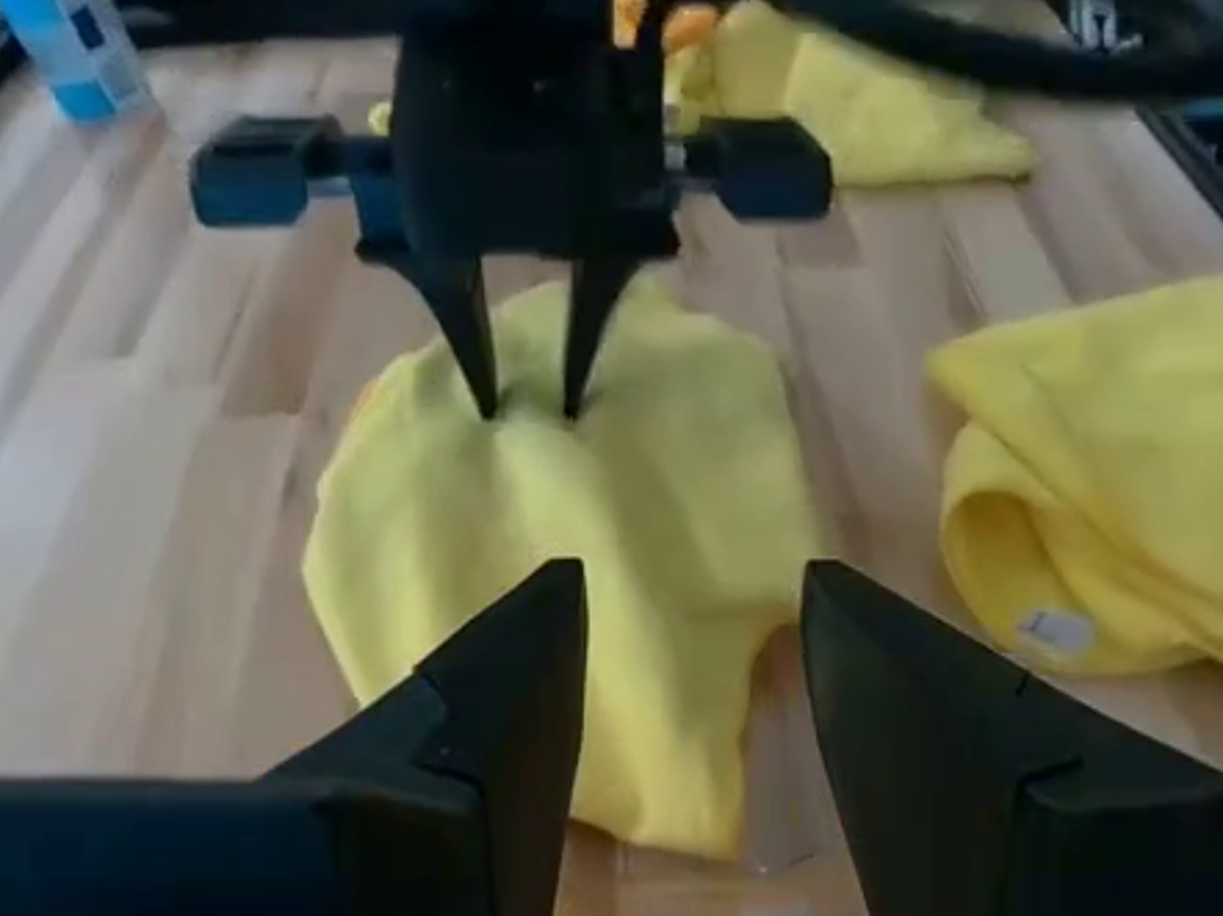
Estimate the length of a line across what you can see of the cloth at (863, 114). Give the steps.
Actual span ~ 20.1 cm
Opposite edges: (684, 52), (1026, 171)
Span in pixels = sqrt((1026 - 684)**2 + (171 - 52)**2) = 362 px
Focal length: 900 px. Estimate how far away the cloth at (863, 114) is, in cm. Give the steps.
Depth = focal length * actual span / span in pixels = 900 * 20.1 / 362 = 50.0 cm
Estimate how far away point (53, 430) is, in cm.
40.1
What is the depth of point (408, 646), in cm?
28.0
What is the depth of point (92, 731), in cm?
30.6
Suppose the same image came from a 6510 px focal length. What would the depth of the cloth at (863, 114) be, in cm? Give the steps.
Depth = focal length * actual span / span in pixels = 6510 * 20.1 / 362 = 361.5 cm
